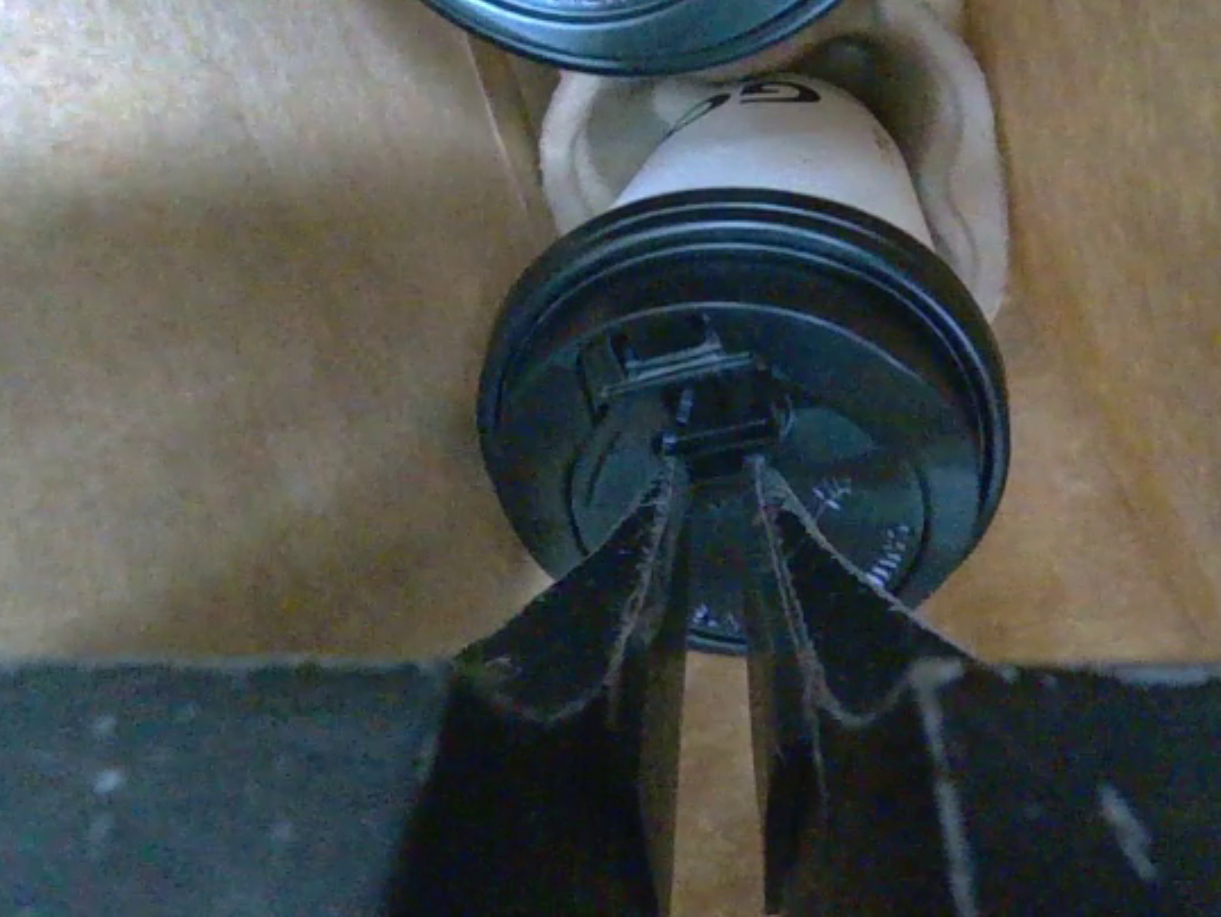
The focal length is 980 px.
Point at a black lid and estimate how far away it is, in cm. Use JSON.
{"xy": [734, 325], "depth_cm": 15.1}
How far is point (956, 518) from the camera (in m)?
0.162
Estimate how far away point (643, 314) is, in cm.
15.2
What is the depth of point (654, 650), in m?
0.092
